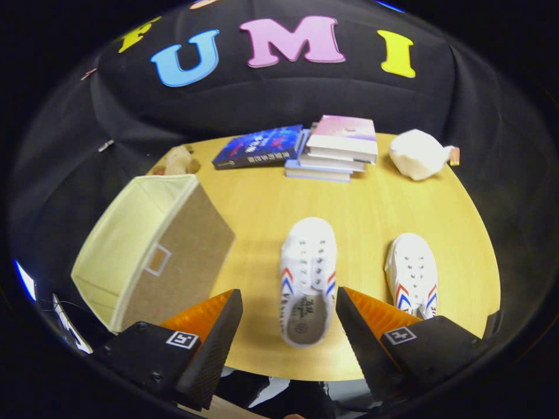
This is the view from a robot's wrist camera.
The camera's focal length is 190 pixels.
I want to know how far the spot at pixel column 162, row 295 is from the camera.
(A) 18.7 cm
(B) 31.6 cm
A
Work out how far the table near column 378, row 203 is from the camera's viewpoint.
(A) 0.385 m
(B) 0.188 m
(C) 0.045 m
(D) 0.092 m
A
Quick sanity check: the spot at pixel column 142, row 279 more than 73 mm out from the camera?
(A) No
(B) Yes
B
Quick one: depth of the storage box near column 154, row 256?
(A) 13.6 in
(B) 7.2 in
B
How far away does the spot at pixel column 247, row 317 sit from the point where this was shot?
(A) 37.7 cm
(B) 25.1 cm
B
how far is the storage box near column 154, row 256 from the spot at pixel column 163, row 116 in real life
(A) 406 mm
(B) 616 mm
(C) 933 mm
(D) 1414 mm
C
